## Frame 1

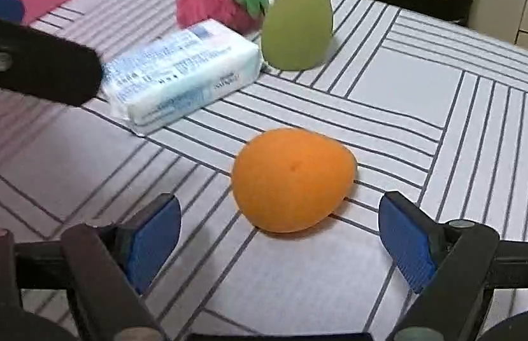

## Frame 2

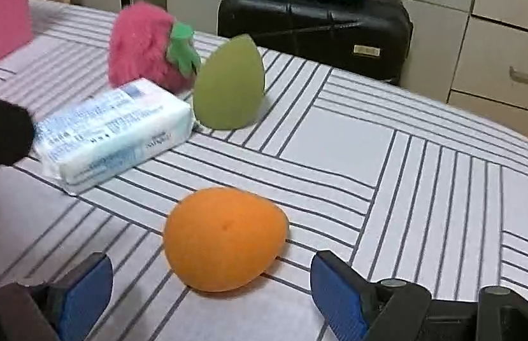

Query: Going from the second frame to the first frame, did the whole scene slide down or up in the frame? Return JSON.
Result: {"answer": "up"}
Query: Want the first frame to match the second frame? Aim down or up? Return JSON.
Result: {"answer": "up"}
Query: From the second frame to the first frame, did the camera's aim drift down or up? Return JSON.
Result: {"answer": "down"}
